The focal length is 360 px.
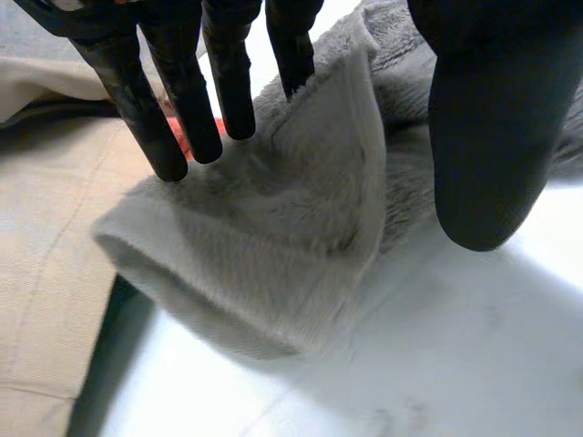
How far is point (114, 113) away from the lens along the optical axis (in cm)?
21.6

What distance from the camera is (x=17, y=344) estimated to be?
140mm

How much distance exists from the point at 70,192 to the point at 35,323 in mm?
63

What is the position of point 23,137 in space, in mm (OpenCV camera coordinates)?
(-142, -45, 187)

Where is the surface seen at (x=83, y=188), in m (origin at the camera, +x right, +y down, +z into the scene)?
(-0.103, -0.016, 0.174)

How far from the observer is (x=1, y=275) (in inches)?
5.79

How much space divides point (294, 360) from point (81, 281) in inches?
3.81

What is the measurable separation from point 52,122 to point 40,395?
5.54 inches

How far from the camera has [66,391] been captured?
0.14m

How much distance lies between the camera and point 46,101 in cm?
18.7

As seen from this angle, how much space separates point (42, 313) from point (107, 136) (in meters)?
0.10

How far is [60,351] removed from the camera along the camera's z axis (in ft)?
0.46

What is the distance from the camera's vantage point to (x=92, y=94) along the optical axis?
0.20 m

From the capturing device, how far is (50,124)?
195 millimetres

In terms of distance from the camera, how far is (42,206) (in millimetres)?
165

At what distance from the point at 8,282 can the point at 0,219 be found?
30 millimetres

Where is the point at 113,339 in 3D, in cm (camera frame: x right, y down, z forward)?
(-7.9, 5.2, 15.8)

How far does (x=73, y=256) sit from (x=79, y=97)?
9.5cm
